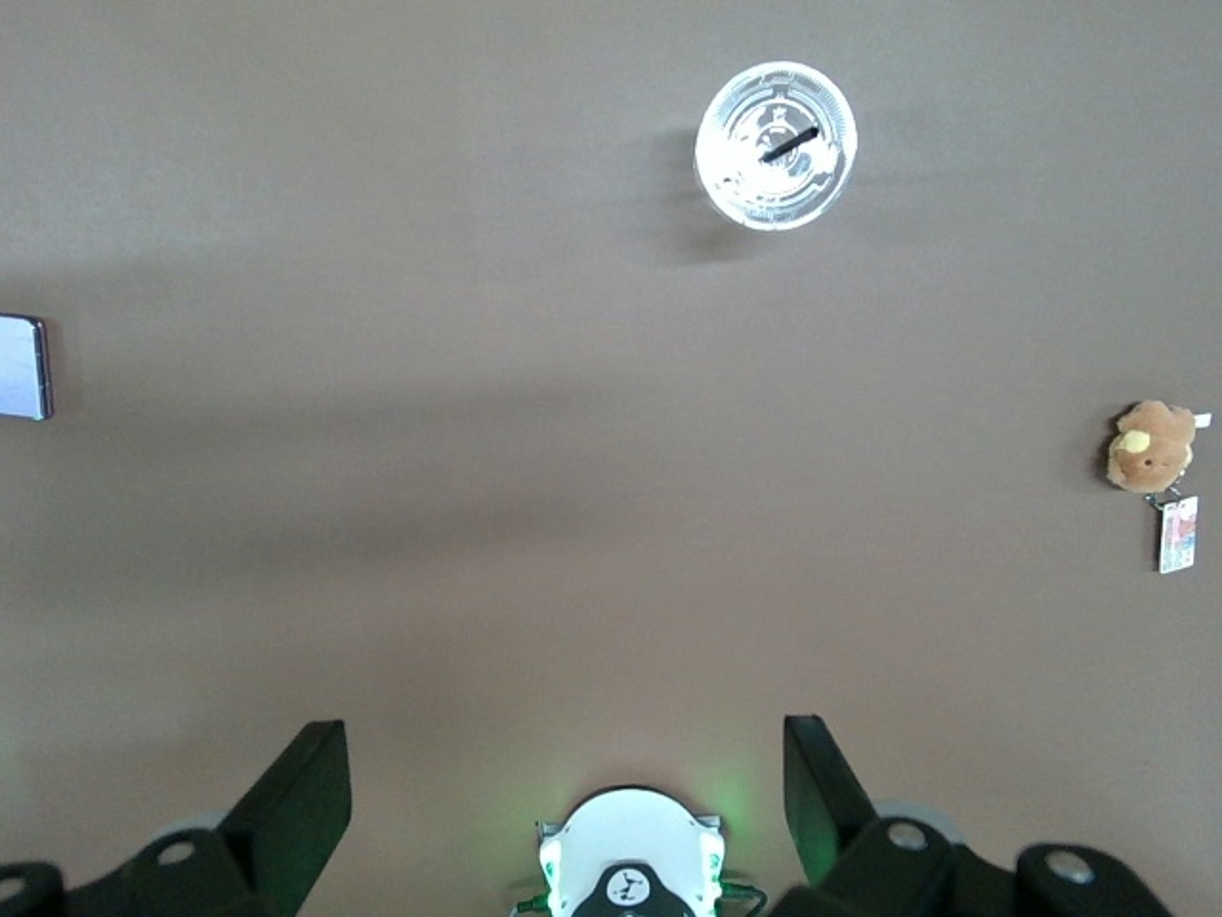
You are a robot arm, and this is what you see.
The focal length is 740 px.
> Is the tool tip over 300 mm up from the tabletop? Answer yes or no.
yes
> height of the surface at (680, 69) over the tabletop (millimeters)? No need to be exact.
0
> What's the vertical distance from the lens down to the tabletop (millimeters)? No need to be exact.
624
